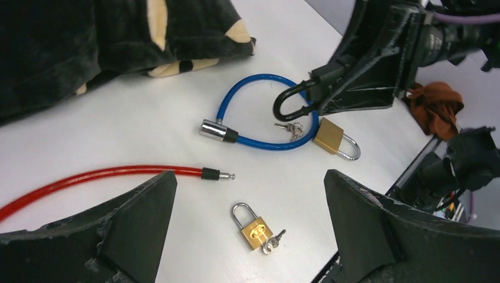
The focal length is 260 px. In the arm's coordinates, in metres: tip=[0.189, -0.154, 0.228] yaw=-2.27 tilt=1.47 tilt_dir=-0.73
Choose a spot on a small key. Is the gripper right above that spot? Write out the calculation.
Small key: pixel (273, 241)
Where the gripper would land: (197, 249)
Gap right in the image ≈ 0.105 m
Gap up in the image ≈ 0.016 m
Image right, in the arm's axes = (cos(yaw), sin(yaw)) = (cos(-2.27), sin(-2.27)) = (-0.644, -0.765)
Image up, in the arm's axes = (-sin(yaw), cos(yaw)) = (0.765, -0.644)
Move = gap right * image right + gap up * image up = 0.105 * (-0.644, -0.765) + 0.016 * (0.765, -0.644) = (-0.055, -0.091) m
New position = tip + move = (0.189, -0.154) + (-0.055, -0.091) = (0.134, -0.245) m
Distance to move = sqrt((-0.055)^2 + (-0.091)^2) = 0.106 m
Lined up (within 0.02 m)? 0.106 >= 0.02, so no
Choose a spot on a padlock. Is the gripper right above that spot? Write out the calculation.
Padlock: pixel (256, 232)
Where the gripper would land: (197, 249)
Gap right in the image ≈ 0.077 m
Gap up in the image ≈ 0.024 m
Image right, in the arm's axes = (cos(yaw), sin(yaw)) = (cos(-2.27), sin(-2.27)) = (-0.644, -0.765)
Image up, in the arm's axes = (-sin(yaw), cos(yaw)) = (0.765, -0.644)
Move = gap right * image right + gap up * image up = 0.077 * (-0.644, -0.765) + 0.024 * (0.765, -0.644) = (-0.031, -0.074) m
New position = tip + move = (0.189, -0.154) + (-0.031, -0.074) = (0.158, -0.228) m
Distance to move = sqrt((-0.031)^2 + (-0.074)^2) = 0.080 m
Lined up (within 0.02 m)? 0.080 >= 0.02, so no
